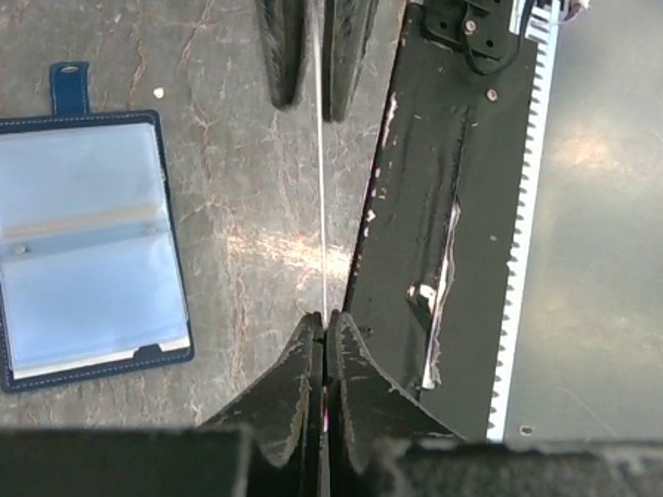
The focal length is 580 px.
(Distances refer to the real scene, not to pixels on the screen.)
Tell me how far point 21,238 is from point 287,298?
15.9cm

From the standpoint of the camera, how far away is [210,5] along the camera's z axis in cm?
39.3

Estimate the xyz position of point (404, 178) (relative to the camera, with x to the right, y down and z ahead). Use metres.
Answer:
(0.052, -0.050, 0.412)

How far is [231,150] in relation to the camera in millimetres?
380

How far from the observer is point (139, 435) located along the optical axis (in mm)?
33

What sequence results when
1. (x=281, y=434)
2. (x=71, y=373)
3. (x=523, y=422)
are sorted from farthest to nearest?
1. (x=523, y=422)
2. (x=71, y=373)
3. (x=281, y=434)

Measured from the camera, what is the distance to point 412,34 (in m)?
0.434

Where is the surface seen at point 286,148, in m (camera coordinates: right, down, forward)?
(-0.030, -0.067, 0.391)

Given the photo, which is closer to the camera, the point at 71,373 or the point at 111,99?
the point at 71,373

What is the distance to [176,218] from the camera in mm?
362

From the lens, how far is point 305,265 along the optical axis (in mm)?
382

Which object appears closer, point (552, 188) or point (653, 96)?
point (552, 188)

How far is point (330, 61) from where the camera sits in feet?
0.394

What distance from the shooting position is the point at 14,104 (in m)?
0.345

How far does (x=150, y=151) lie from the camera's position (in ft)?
1.168

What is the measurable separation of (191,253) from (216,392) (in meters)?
0.087

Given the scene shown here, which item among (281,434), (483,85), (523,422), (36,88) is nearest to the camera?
(281,434)

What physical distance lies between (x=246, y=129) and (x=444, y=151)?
0.145 meters

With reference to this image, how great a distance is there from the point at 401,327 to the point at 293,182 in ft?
0.398

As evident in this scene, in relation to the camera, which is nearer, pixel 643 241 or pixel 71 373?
pixel 71 373

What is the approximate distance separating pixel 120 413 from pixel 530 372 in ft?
0.907

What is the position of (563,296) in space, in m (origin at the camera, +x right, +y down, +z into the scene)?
(0.173, 0.036, 0.432)

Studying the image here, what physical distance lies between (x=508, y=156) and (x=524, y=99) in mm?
51
